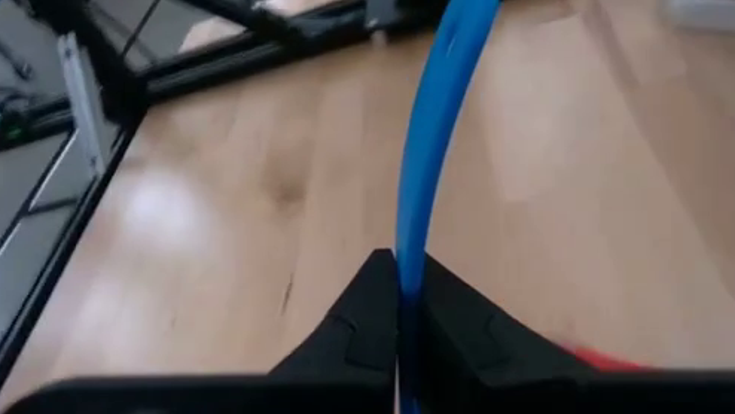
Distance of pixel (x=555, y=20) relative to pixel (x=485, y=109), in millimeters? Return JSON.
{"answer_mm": 118}
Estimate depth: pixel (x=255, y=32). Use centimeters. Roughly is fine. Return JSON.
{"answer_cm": 49}
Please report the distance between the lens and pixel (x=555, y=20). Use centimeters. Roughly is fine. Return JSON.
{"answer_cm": 41}
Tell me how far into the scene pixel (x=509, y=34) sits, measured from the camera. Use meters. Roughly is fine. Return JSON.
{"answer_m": 0.42}
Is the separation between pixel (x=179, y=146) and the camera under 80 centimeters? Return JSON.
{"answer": true}
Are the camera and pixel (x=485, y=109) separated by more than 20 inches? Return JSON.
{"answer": false}
